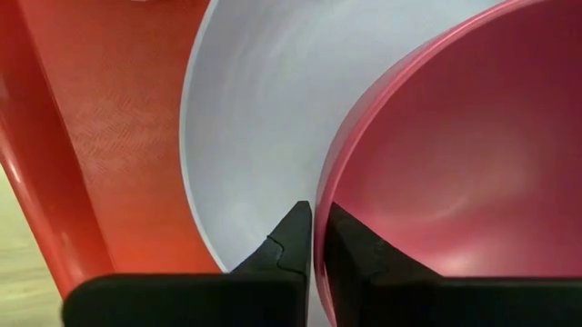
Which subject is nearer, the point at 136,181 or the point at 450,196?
the point at 450,196

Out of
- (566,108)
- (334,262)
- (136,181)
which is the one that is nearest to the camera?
(334,262)

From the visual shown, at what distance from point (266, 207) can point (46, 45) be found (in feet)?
0.453

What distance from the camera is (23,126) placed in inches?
5.59

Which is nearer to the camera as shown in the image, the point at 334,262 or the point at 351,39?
the point at 334,262

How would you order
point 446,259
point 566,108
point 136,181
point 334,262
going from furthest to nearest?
point 136,181
point 446,259
point 566,108
point 334,262

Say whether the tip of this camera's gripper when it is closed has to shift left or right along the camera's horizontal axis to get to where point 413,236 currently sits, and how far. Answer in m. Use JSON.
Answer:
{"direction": "right", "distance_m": 0.050}

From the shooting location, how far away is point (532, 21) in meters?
0.096

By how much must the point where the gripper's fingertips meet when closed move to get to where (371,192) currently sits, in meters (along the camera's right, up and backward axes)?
(0.025, 0.007, -0.022)

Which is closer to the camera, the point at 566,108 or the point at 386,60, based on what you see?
the point at 566,108

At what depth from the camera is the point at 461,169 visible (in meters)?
0.141

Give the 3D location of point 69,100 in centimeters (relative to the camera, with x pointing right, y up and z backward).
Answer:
(-11.7, 3.5, -15.3)

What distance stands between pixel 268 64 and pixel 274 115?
2.7 cm

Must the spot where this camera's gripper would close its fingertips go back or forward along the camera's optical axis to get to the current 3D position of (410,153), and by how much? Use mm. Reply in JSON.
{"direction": "forward", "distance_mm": 21}

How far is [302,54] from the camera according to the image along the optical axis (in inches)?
6.04

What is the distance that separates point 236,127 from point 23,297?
185 millimetres

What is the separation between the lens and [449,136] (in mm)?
132

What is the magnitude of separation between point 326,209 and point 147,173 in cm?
12.3

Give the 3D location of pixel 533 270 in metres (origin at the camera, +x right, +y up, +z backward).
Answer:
(0.117, -0.051, -0.142)

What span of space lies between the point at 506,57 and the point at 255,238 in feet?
0.461

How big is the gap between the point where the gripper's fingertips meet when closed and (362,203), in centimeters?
3.0

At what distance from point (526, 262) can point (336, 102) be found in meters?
0.125

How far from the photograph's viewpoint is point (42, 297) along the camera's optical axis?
192mm

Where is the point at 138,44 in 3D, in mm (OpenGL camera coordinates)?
(-78, 62, -148)

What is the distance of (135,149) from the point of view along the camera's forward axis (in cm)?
16.5

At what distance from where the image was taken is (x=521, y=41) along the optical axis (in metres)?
0.103

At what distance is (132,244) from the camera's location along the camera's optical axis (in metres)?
0.183
